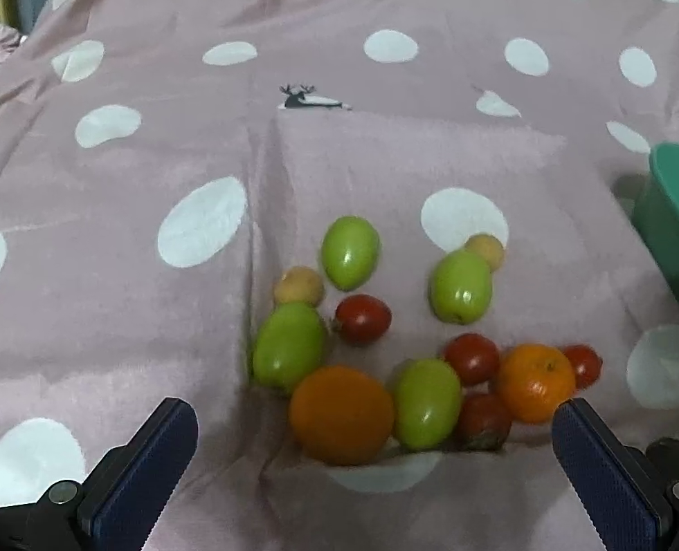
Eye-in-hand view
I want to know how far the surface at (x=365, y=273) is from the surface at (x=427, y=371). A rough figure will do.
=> 0.08 meters.
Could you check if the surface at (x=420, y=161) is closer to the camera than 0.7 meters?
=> Yes.
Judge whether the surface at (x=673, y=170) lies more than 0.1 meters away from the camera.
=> Yes.
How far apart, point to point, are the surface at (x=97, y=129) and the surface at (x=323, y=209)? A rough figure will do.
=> 0.24 meters.
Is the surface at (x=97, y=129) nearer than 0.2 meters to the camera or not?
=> No.
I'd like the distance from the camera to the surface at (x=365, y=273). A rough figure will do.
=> 0.25 meters.
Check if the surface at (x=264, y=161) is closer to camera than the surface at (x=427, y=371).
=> No.
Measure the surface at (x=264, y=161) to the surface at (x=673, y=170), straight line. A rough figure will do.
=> 0.36 meters.
